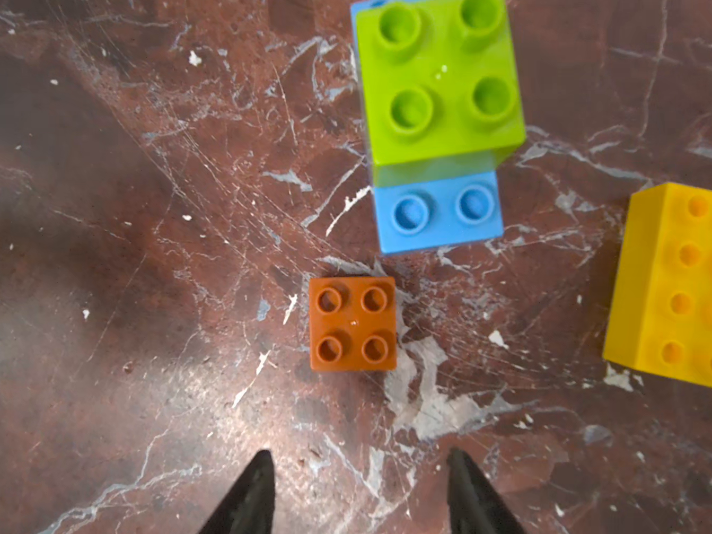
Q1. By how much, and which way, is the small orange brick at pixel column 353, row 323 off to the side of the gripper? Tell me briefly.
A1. Best guess: 3 millimeters to the left.

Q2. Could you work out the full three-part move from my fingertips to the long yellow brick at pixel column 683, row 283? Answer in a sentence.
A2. The move is 113 millimeters to the right, 26 millimeters up and 47 millimeters forward.

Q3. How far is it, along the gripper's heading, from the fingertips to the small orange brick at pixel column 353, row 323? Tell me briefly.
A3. About 44 millimeters.

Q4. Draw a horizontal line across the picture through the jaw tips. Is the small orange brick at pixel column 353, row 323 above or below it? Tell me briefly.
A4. In the picture, the small orange brick at pixel column 353, row 323 is above the jaw tips.

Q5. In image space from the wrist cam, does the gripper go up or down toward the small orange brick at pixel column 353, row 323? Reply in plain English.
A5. Up, toward the small orange brick at pixel column 353, row 323.

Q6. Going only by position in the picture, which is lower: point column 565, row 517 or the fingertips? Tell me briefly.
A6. Point column 565, row 517 is lower in the picture.

